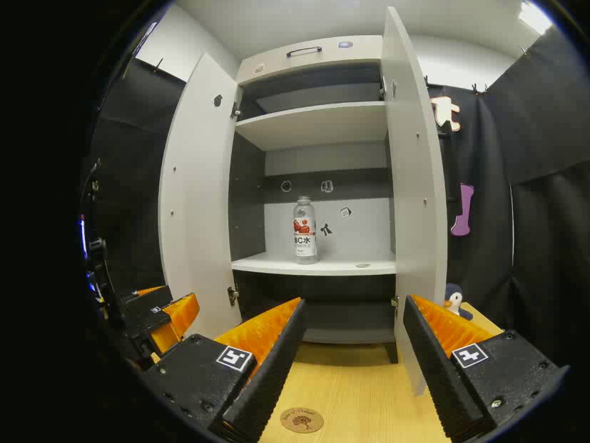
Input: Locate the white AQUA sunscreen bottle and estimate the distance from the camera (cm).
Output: not in this picture
